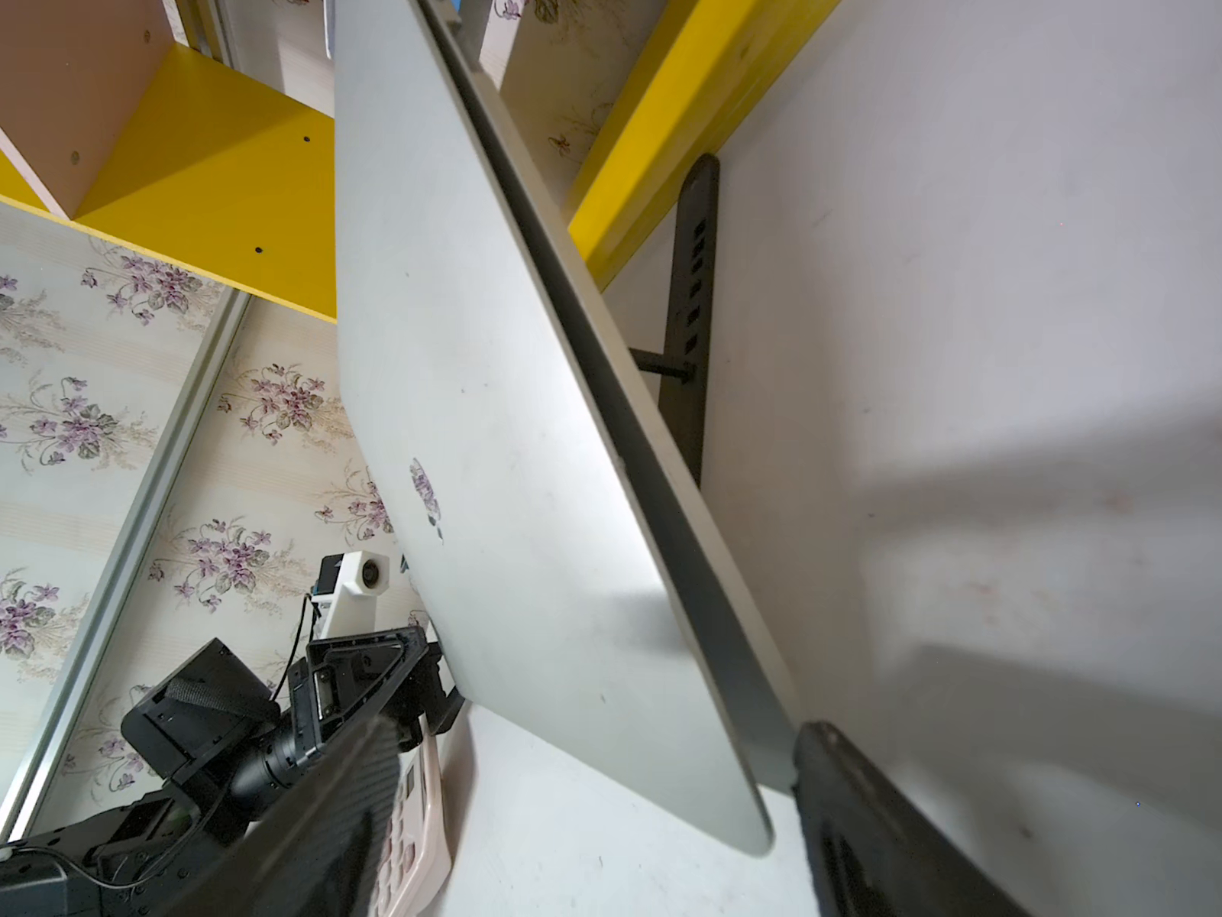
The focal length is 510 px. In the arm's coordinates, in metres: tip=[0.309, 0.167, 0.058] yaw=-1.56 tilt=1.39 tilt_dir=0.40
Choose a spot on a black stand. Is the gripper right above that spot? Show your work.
Black stand: pixel (683, 364)
Spot straight below the gripper: (684, 760)
Gap right in the image ≈ -0.015 m
Gap up in the image ≈ 0.140 m
Image right, in the arm's axes = (cos(yaw), sin(yaw)) = (cos(-1.56), sin(-1.56)) = (0.011, -1.000)
Image up, in the arm's axes = (-sin(yaw), cos(yaw)) = (1.000, 0.011)
Move = gap right × image right + gap up × image up = -0.015 × (0.011, -1.000) + 0.140 × (1.000, 0.011) = (0.140, 0.017) m
Target = tip + move = (0.309, 0.167) + (0.140, 0.017) = (0.449, 0.184) m
Length of the move = √(0.140² + 0.017²) = 0.141 m
Lined up (within 0.02 m)? 0.141 ≥ 0.02, so no
